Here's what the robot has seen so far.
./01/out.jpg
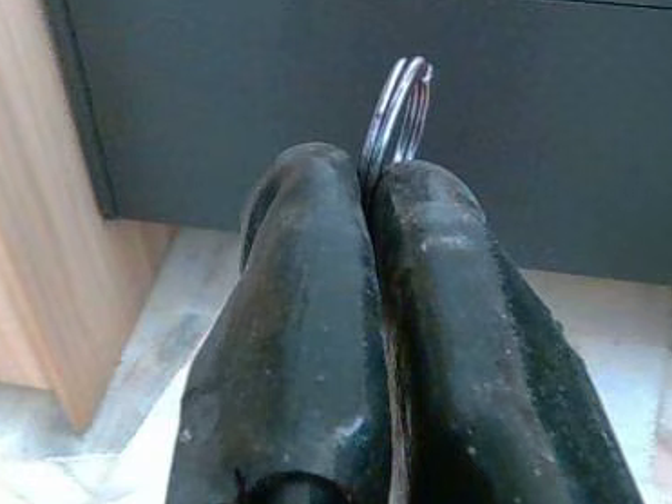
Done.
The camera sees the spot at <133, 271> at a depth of 97.5 centimeters.
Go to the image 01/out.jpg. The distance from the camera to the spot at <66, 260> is 79.2 centimeters.
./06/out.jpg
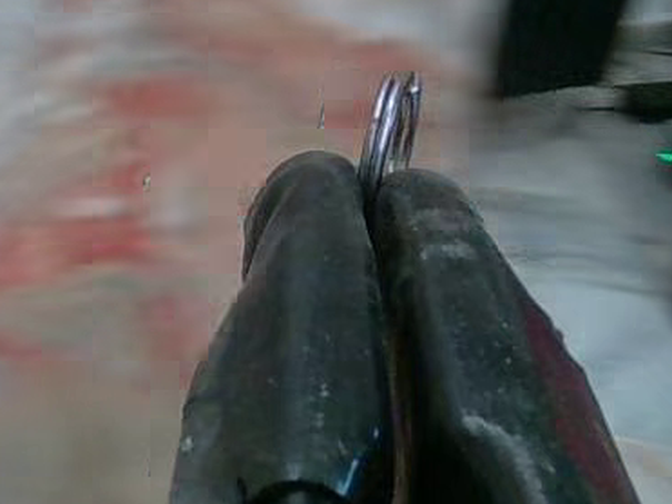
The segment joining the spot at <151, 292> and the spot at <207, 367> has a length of 30.1 centimeters.
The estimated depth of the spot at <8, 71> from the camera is 26.4 centimeters.
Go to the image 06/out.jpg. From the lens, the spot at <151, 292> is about 35.5 centimeters away.
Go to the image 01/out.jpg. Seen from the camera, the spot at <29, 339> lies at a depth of 77.8 centimeters.
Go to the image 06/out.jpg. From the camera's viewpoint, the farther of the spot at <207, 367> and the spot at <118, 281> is the spot at <118, 281>.
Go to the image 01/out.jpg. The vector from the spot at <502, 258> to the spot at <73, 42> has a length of 70.4 centimeters.
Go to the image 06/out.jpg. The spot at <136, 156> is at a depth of 30.7 centimeters.
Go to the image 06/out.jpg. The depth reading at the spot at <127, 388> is 38.8 centimeters.
